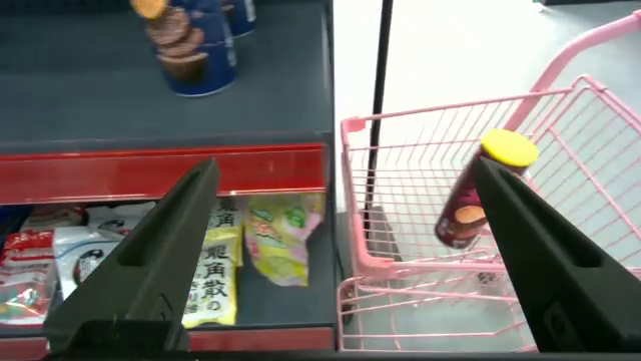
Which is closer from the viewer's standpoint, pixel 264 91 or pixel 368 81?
pixel 264 91

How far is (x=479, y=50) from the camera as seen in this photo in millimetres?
2145

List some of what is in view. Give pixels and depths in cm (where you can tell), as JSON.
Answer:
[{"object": "yellow-lidded chip can", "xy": [464, 201], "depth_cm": 46.8}, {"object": "pink cart", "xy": [431, 112]}]

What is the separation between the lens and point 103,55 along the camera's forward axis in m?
0.34

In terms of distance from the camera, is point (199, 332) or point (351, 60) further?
point (351, 60)

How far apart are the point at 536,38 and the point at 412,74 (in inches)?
38.11

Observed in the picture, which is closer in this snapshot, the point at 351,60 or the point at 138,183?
the point at 138,183

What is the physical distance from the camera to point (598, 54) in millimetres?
2065

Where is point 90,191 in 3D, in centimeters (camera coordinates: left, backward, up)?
(17.0, -24.3, -0.8)

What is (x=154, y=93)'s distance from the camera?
0.932 feet

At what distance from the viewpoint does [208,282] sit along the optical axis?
1.806 feet

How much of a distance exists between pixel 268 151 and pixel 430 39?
2.37m

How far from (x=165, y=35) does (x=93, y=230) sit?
487 millimetres

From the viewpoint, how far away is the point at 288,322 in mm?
528

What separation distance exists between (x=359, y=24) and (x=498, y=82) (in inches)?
42.41

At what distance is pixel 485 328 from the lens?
96.5 centimetres

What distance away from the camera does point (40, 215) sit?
26.07 inches

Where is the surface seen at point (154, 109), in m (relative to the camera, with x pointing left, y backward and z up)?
(0.134, -0.266, 0.057)
